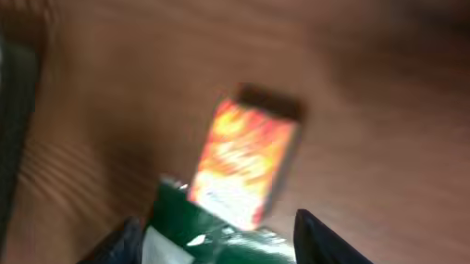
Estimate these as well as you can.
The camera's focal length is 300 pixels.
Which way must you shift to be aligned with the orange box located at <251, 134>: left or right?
right

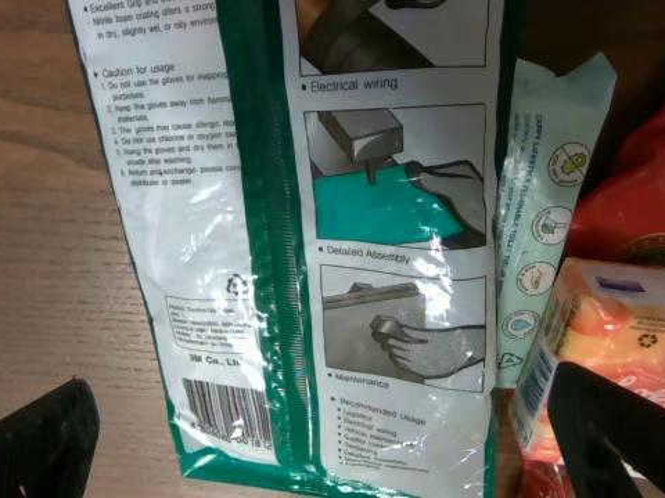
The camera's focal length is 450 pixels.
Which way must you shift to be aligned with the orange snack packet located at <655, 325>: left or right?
right

